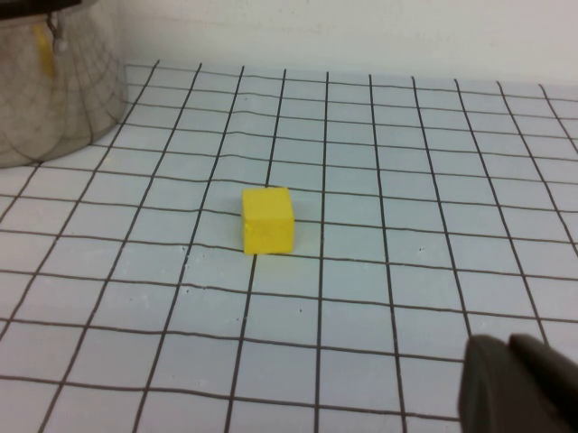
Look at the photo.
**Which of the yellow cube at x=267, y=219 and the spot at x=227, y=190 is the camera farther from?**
I think the spot at x=227, y=190.

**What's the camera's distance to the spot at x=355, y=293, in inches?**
15.5in.

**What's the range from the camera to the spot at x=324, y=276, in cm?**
It's 40.3cm away.

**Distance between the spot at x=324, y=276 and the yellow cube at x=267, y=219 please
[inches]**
Roughly 2.3in in a straight line.

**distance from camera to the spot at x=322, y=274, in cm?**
Estimated at 40.4cm.

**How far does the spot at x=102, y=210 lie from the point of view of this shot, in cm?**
About 44.8cm from the camera.

